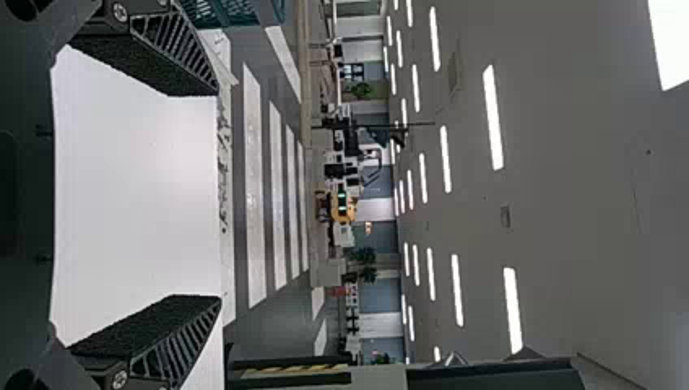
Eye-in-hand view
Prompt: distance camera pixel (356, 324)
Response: 10.25m.

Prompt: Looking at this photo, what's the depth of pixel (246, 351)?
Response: 2.89m.

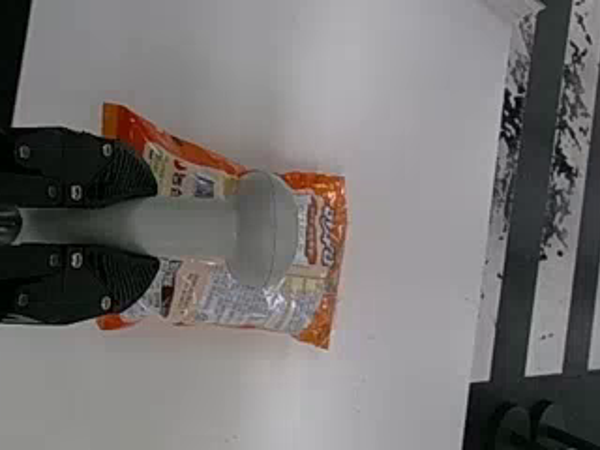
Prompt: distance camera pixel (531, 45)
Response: 2.05m.

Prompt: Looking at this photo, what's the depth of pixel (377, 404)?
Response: 0.50m.

